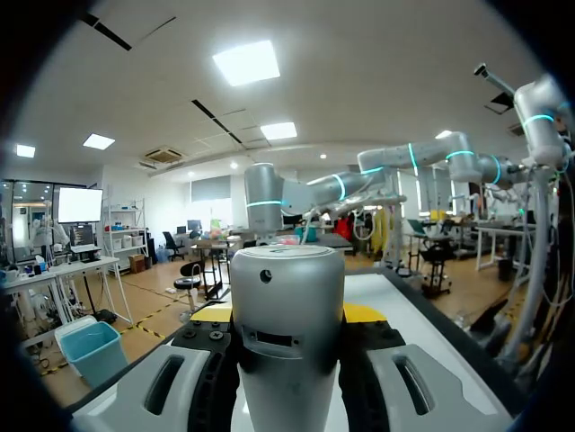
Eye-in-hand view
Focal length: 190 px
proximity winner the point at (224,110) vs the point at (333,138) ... The point at (224,110).
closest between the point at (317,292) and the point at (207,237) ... The point at (317,292).
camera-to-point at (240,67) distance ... 1.4 metres.
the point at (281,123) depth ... 2.9 metres.
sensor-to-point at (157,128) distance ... 2.3 metres.
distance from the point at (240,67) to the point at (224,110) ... 1.0 metres.
